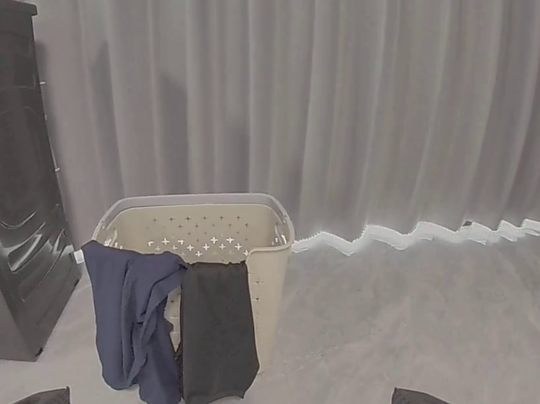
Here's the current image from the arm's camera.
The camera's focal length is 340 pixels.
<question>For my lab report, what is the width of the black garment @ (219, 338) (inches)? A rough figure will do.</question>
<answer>5</answer>
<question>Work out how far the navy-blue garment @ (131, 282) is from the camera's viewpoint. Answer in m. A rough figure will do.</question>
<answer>0.56</answer>
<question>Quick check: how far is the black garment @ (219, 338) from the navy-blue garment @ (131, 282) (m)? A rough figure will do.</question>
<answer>0.19</answer>
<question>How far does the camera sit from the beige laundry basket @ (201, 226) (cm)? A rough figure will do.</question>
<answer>83</answer>
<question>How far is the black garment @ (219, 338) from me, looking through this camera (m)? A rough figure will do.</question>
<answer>0.60</answer>
